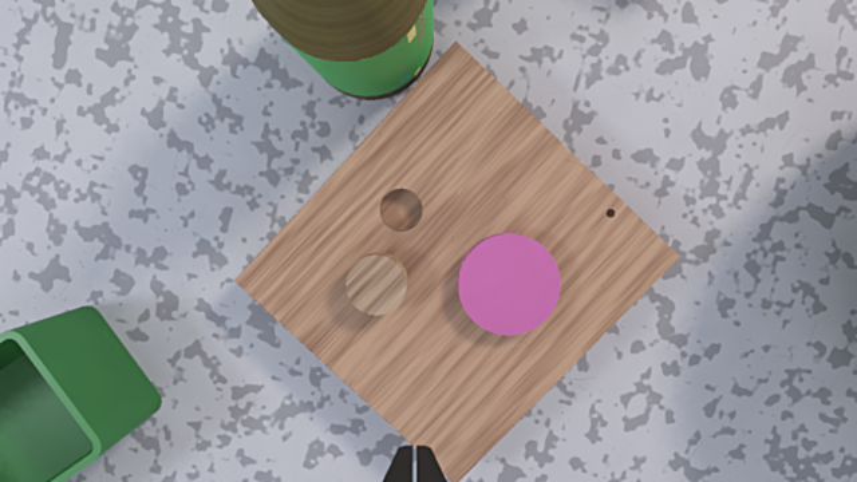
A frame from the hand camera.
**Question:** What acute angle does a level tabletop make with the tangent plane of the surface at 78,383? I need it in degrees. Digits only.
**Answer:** 90

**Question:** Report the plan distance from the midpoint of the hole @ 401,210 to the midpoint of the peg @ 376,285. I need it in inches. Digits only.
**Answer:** 1.4

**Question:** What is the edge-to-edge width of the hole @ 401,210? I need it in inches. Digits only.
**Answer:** 0.8

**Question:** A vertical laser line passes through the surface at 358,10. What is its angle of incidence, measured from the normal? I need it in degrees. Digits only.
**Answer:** 60

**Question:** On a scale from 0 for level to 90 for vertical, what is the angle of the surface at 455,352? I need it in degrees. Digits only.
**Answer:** 0

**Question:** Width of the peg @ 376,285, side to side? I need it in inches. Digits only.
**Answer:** 1.1

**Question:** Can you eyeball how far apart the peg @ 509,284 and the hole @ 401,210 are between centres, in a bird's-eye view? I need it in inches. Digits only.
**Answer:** 2.4

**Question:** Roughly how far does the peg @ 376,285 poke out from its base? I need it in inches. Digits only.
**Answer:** 0.5

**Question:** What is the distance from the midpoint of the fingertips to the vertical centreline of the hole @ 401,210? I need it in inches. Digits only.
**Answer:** 2.2

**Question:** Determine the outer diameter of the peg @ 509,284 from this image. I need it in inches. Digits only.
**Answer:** 1.8

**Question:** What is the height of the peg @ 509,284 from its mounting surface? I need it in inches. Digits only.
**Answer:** 0.4

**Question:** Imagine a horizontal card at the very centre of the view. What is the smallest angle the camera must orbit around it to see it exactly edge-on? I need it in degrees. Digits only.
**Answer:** 86

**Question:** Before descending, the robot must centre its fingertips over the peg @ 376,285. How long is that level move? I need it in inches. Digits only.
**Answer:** 1.2

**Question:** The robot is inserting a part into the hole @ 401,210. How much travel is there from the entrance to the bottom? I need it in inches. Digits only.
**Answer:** 0.3

